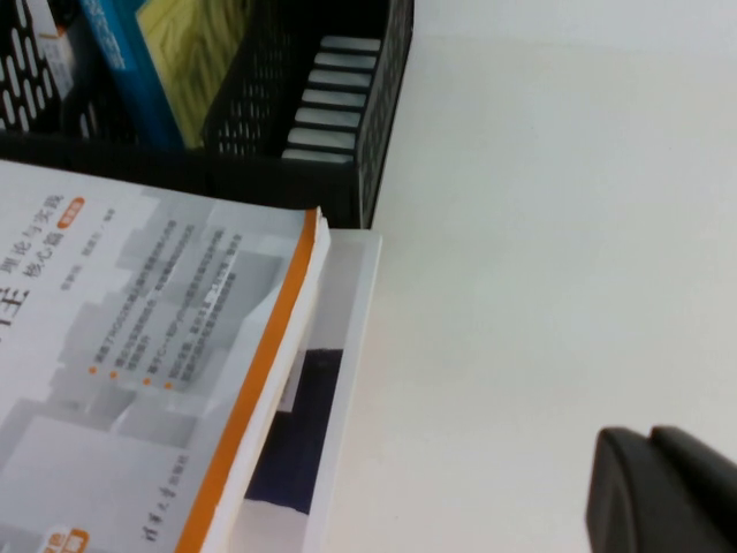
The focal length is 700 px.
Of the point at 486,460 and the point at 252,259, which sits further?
the point at 486,460

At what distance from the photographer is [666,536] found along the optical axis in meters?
0.083

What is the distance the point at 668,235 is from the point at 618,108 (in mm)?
127

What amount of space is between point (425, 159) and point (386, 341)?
15.7 cm

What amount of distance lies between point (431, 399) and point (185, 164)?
0.187m

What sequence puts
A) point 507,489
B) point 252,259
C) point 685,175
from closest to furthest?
point 252,259
point 507,489
point 685,175

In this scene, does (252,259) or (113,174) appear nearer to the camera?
(252,259)

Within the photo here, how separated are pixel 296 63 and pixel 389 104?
10.8 cm

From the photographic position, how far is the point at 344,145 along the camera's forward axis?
515mm

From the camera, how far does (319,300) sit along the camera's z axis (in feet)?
1.223

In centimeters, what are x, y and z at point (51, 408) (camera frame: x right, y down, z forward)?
(-11.7, 4.3, 26.2)

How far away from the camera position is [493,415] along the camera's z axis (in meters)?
0.381

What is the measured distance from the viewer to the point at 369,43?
0.587m

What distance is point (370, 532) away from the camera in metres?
0.344

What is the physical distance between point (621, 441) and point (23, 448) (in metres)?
0.219

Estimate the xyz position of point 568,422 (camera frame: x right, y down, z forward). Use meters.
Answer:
(0.109, 0.070, 0.379)

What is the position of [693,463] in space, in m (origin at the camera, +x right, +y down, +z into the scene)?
(0.047, 0.024, 0.100)

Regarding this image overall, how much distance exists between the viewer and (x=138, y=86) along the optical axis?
1.408 feet

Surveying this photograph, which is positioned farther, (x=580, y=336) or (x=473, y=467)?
(x=580, y=336)

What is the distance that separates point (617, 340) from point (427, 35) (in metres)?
0.317

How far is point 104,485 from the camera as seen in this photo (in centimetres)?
24.4

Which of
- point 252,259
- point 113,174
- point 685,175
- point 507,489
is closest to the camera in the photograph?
point 252,259

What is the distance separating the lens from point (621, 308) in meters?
0.423
